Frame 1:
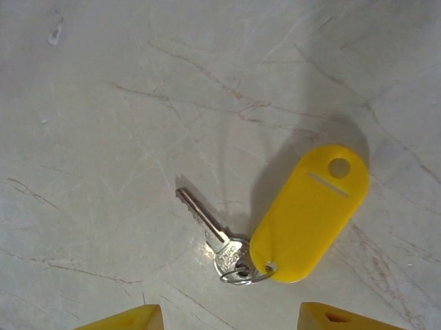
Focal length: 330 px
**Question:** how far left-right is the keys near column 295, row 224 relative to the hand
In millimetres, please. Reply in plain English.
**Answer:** 21 mm to the right to line up with the keys near column 295, row 224.

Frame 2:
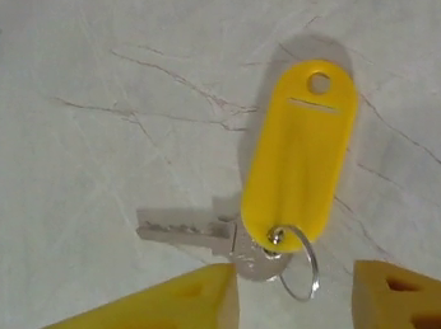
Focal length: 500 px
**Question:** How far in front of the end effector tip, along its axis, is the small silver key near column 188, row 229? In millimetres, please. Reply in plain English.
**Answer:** I'd say 35 mm.

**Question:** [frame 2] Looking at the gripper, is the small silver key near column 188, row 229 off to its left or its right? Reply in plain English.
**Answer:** Left, I think.

